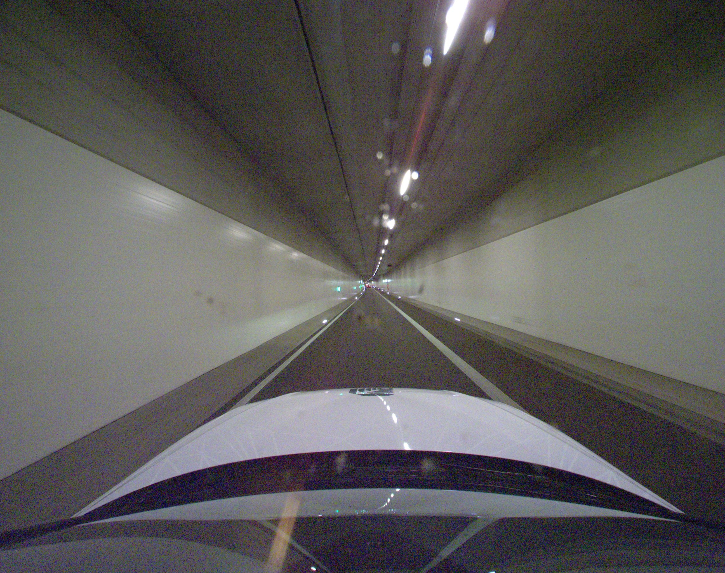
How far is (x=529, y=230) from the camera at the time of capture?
7604mm

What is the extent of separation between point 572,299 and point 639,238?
191cm

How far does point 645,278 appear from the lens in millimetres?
4446

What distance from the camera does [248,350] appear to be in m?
6.52

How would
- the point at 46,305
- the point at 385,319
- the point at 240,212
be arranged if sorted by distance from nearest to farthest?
1. the point at 46,305
2. the point at 240,212
3. the point at 385,319

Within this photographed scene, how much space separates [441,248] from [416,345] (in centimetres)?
1147

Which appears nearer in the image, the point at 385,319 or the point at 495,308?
the point at 495,308

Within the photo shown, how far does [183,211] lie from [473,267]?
425 inches

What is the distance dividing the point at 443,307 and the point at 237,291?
13653 millimetres

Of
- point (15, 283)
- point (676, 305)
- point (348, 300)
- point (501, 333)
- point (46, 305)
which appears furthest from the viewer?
point (348, 300)

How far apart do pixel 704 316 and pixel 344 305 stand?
63.0 ft

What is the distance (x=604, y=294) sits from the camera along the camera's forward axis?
5258 mm

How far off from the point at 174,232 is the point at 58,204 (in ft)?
5.18

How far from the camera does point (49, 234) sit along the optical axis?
2575 millimetres

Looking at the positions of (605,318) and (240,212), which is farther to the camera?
(240,212)

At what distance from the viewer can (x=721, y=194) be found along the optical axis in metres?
3.44

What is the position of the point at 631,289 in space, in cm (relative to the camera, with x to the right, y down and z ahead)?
(455, 8, 468)

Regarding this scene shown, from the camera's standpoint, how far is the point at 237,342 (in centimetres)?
598

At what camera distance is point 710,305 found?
3.61 meters

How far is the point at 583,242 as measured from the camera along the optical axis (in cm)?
568

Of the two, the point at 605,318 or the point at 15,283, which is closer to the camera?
the point at 15,283

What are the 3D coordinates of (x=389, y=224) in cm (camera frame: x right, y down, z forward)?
(124, -337, 1538)

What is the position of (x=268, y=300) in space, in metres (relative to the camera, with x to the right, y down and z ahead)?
(-2.87, 0.43, 7.86)
